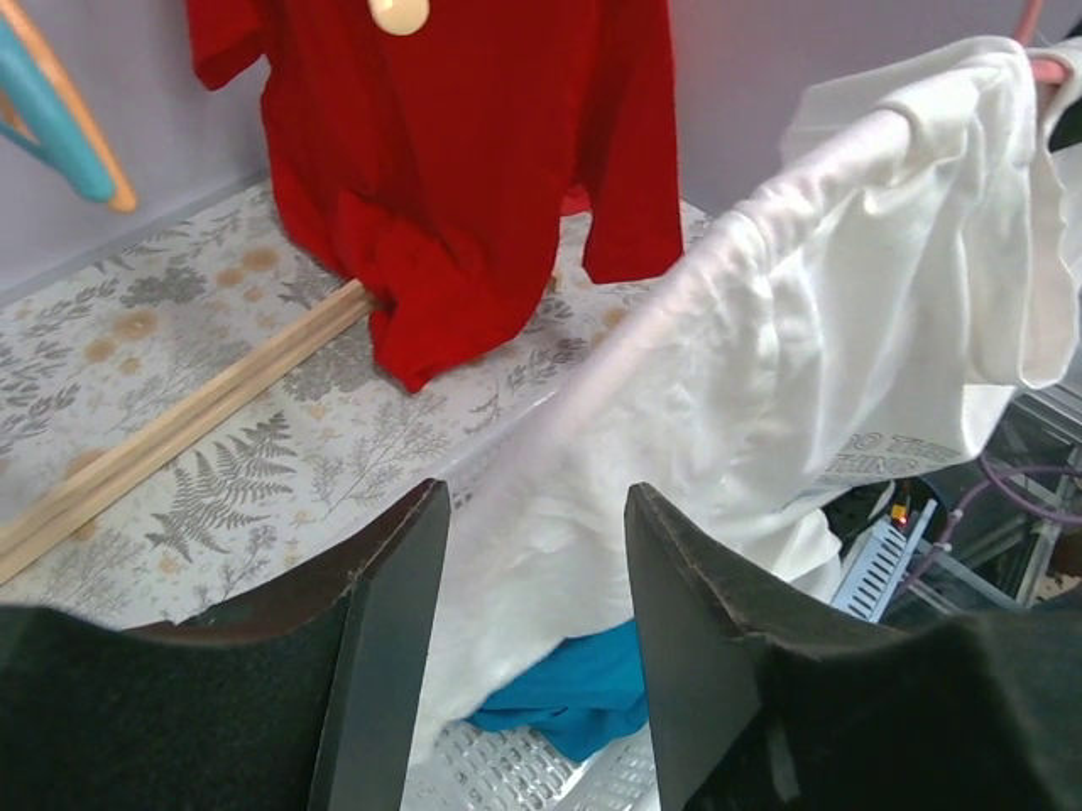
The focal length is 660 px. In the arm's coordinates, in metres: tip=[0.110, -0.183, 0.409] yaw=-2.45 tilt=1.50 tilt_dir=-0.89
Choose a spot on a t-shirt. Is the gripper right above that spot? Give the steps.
T-shirt: pixel (812, 323)
Going straight down, the gripper lands at: (506, 588)
Offset right in the image: about 0.083 m
Offset up in the image: about 0.062 m
Image right, in the arm's axes = (cos(yaw), sin(yaw)) = (cos(-2.45), sin(-2.45)) = (-0.770, -0.638)
Image up, in the arm's axes = (-sin(yaw), cos(yaw)) = (0.638, -0.770)
Move = offset right * image right + offset up * image up = 0.083 * (-0.770, -0.638) + 0.062 * (0.638, -0.770) = (-0.024, -0.101) m
Target = tip + move = (0.110, -0.183) + (-0.024, -0.101) = (0.086, -0.284) m
Length of the move = sqrt((-0.024)^2 + (-0.101)^2) = 0.104 m
Lined up (within 0.02 m)? 0.104 >= 0.02, so no
